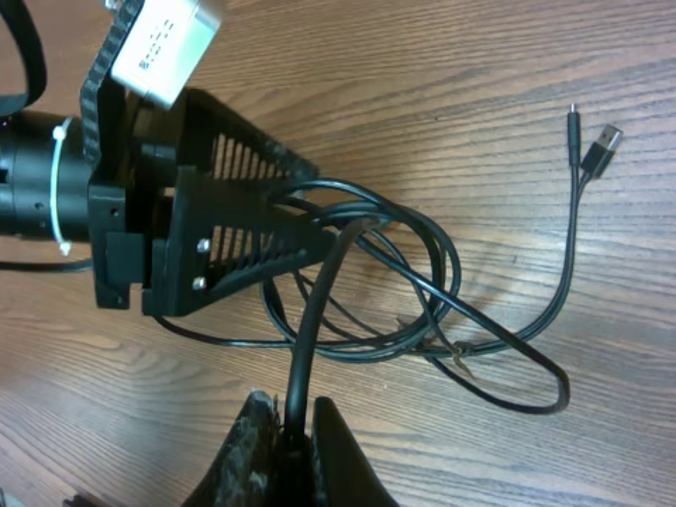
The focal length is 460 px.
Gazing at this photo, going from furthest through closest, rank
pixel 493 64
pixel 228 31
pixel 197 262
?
1. pixel 228 31
2. pixel 493 64
3. pixel 197 262

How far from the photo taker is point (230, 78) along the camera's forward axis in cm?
46.3

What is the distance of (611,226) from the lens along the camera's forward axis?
309 millimetres

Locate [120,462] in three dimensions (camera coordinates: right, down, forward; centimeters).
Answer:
(-25.8, 24.8, 52.2)

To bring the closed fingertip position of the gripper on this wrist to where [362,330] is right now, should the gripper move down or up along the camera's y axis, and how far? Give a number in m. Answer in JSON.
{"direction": "down", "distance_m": 0.030}

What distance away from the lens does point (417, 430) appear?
362mm

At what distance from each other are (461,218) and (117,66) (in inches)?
10.42

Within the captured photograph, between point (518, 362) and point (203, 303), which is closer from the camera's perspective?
point (203, 303)

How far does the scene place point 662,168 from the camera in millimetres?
298

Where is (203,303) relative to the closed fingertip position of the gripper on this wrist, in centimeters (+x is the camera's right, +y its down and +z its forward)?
(-5.3, -1.2, 10.5)

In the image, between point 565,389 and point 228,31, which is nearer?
point 565,389

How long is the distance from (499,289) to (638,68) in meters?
0.168

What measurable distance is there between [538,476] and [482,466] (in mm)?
37

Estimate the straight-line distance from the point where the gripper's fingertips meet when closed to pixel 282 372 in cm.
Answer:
33.8

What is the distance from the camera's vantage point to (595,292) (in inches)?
12.28

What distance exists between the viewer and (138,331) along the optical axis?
0.514m

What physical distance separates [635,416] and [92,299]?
22.03 inches

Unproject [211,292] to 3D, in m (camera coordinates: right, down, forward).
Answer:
(-0.056, 0.017, 0.199)

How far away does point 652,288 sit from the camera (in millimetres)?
298

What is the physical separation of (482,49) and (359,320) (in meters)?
0.231

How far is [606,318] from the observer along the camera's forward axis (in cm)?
30.9

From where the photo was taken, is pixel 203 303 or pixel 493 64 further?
pixel 493 64

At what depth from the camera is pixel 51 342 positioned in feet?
1.947

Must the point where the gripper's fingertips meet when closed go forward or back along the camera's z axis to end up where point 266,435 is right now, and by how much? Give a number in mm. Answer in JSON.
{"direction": "back", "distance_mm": 22}

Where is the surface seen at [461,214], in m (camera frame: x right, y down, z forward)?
(0.093, -0.029, 0.353)

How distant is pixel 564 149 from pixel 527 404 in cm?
17.8

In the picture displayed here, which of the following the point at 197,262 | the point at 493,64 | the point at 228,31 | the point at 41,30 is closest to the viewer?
the point at 197,262
